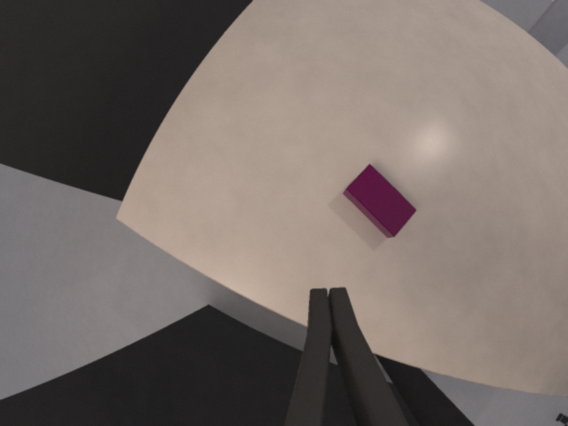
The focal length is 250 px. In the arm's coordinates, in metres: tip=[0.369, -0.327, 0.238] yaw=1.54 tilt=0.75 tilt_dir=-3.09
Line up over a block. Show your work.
Block: pixel (380, 201)
Going straight down, the gripper lands at: (314, 267)
Offset right in the picture ≈ 0.075 m
Offset up in the picture ≈ 0.072 m
Picture right, in the arm's axes = (cos(yaw), sin(yaw)) = (cos(1.54), sin(1.54)) = (0.031, 1.000)
Picture up, in the arm's axes = (-sin(yaw), cos(yaw)) = (-1.000, 0.031)
Move = offset right × picture right + offset up × picture up = 0.075 × (0.031, 1.000) + 0.072 × (-1.000, 0.031) = (-0.070, 0.077) m
Goal = tip + move = (0.369, -0.327) + (-0.070, 0.077) = (0.299, -0.250) m
Distance to move = √((-0.070)² + 0.077²) = 0.104 m
Lined up already (within 0.02 m)? 0.104 ≥ 0.02, so no
